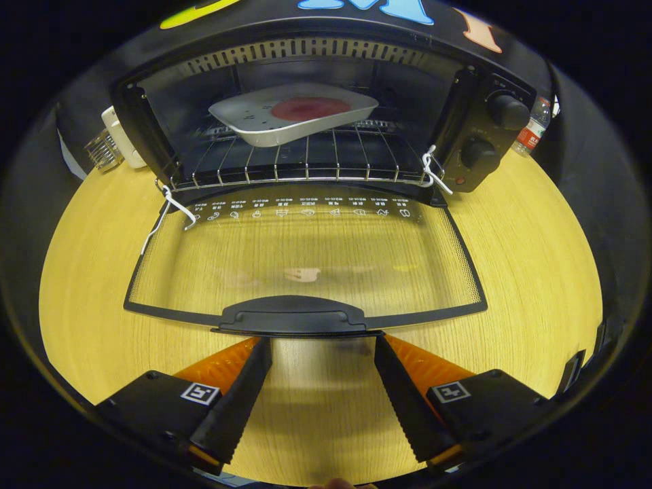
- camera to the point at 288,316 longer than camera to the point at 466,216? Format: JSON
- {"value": false}
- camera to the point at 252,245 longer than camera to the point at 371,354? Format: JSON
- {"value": true}
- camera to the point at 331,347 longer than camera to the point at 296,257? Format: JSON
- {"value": false}
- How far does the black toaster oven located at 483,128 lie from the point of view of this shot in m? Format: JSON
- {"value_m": 0.117}
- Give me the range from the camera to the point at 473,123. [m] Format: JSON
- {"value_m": 0.116}
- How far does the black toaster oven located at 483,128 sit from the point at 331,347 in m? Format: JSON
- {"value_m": 0.234}
